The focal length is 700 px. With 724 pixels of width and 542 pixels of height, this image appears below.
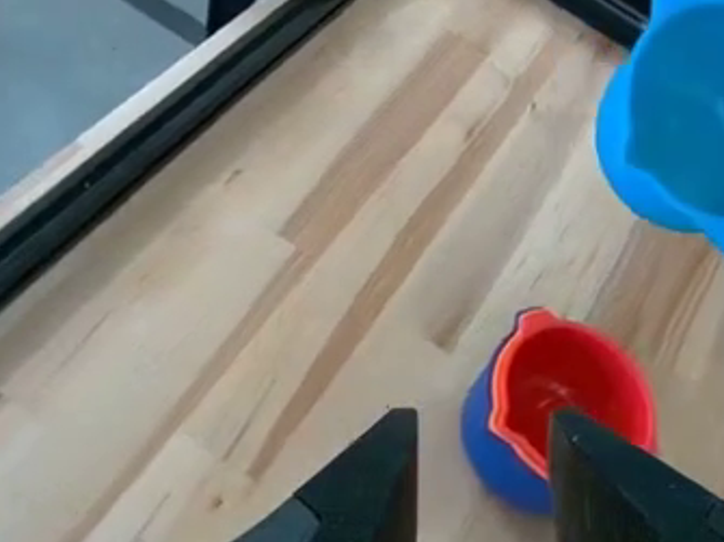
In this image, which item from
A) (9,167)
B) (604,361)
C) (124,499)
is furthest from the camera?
(9,167)

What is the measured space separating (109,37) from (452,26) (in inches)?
51.86

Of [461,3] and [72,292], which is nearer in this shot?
[72,292]

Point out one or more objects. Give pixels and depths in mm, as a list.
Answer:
- red cup (575, 389): 344 mm

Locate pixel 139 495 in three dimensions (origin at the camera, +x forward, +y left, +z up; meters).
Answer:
(0.301, 0.094, -0.096)

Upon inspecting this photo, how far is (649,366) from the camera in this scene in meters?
0.396

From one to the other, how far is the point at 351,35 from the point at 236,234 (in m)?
0.185

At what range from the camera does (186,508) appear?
30.2 centimetres

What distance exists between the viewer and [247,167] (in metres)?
0.408

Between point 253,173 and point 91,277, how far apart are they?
0.106 meters

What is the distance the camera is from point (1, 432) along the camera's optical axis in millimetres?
304

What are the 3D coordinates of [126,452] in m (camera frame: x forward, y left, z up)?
(0.310, 0.102, -0.079)

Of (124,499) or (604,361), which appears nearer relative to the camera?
(124,499)

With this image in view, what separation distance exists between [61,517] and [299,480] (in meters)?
0.098

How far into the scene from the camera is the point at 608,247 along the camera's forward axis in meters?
0.439

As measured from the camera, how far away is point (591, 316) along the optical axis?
1.334 ft

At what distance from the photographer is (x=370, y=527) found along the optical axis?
66 millimetres

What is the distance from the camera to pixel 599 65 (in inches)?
21.22
